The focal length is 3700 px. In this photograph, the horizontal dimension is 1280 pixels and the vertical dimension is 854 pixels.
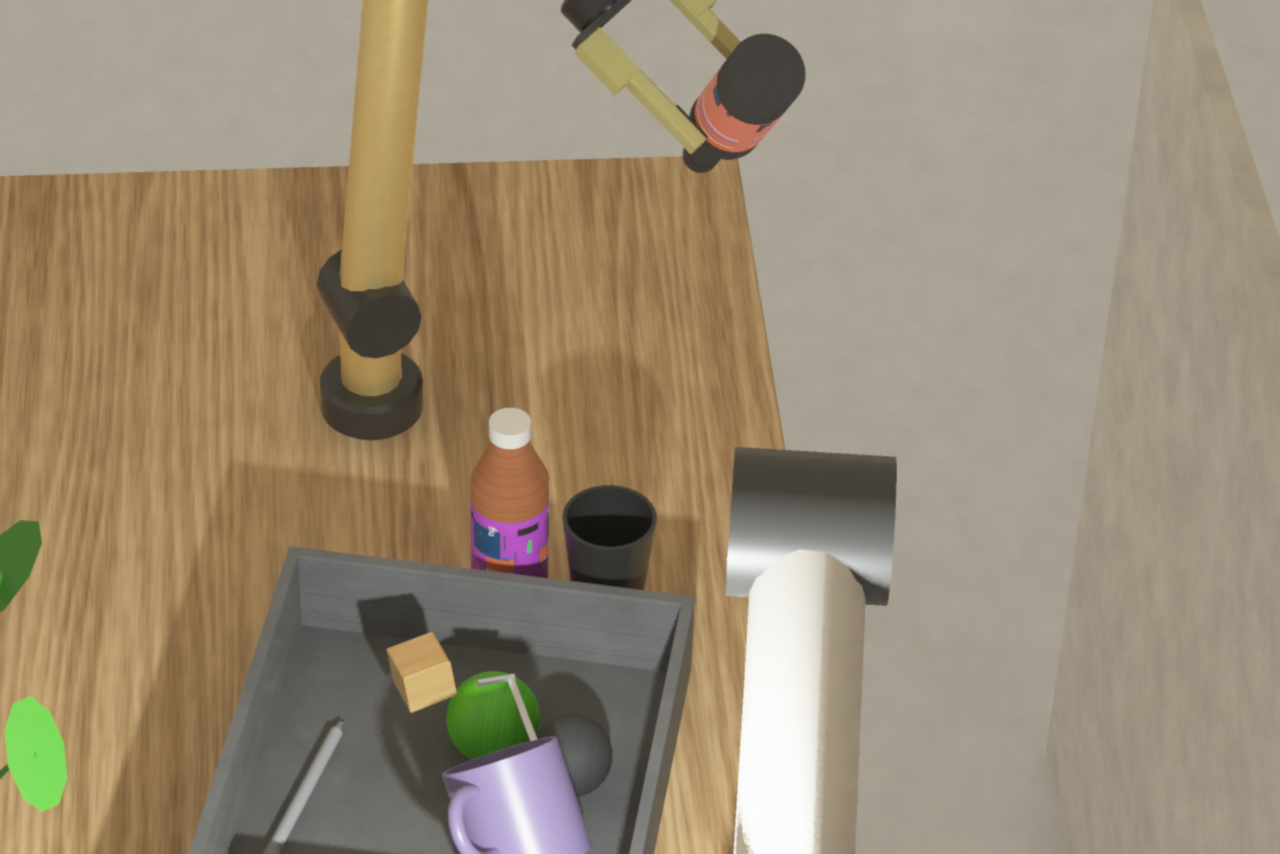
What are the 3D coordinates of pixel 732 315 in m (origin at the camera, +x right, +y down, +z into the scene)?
(0.076, -0.091, 3.031)

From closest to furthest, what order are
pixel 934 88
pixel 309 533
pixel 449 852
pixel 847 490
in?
pixel 847 490, pixel 449 852, pixel 309 533, pixel 934 88

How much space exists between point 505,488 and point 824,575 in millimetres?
590

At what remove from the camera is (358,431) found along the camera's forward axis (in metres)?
2.896

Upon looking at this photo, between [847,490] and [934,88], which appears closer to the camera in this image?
[847,490]

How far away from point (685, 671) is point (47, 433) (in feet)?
1.884

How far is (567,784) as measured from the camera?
2493mm

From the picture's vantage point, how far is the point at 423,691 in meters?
2.607

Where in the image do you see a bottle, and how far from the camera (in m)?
(510, 501), 2.668 m

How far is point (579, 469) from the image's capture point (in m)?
2.887

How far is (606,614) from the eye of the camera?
8.826 ft

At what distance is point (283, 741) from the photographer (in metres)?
2.658

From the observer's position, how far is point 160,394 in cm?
294.0

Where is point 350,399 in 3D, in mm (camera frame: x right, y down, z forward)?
(-226, -21, 2889)

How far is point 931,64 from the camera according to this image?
462.1 cm

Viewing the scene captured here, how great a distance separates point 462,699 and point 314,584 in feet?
0.561

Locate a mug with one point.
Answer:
[516,803]

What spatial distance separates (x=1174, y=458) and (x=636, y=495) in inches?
23.67

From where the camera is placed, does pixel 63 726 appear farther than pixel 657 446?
No
